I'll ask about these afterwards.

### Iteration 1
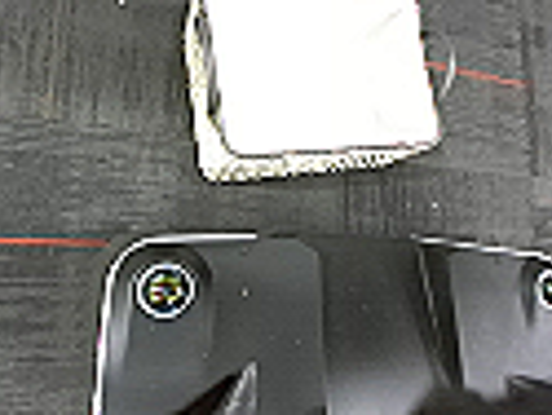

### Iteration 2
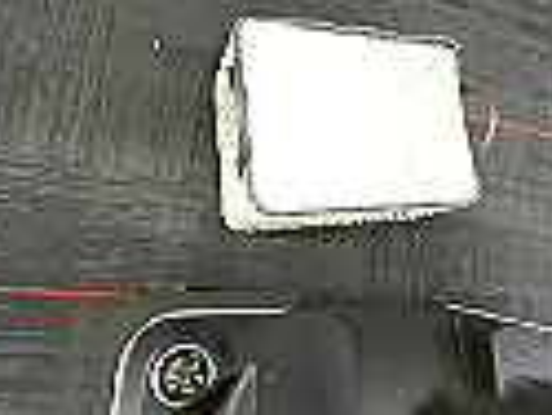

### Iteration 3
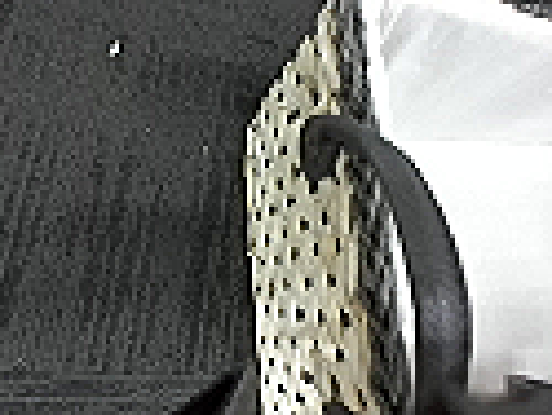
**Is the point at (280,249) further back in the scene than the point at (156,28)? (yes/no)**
No.

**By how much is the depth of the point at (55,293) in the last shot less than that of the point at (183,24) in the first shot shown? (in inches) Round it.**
19 in.

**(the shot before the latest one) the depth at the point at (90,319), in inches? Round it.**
23 in.

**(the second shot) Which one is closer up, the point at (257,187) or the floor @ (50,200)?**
The point at (257,187).

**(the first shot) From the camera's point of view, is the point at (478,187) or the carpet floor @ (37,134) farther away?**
The point at (478,187).

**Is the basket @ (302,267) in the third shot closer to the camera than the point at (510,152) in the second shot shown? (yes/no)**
Yes.

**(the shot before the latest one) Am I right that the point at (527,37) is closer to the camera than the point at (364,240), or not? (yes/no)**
No.

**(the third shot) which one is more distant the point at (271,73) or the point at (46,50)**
The point at (271,73).

